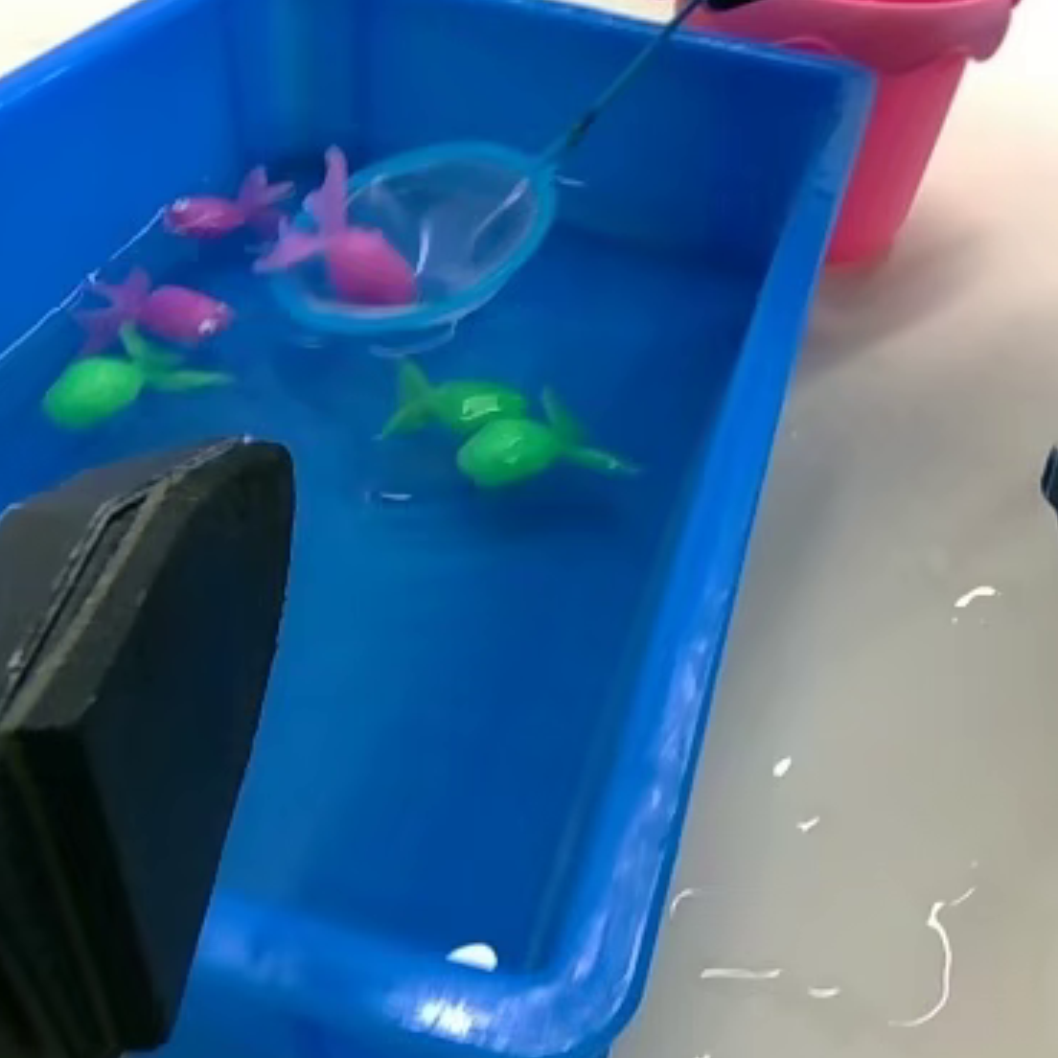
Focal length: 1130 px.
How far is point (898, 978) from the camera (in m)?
0.20
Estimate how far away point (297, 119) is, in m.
0.33
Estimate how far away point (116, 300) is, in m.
0.28
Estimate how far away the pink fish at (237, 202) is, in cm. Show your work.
Physical size ~ 3.5 cm
Edge pixels: (166, 210), (286, 197)
Size in pixels = sqrt((286 - 166)**2 + (210 - 197)**2) = 121 px
Distance from the camera = focal length * physical size / size in pixels = 1130 * 3.5 / 121 = 32.7 cm
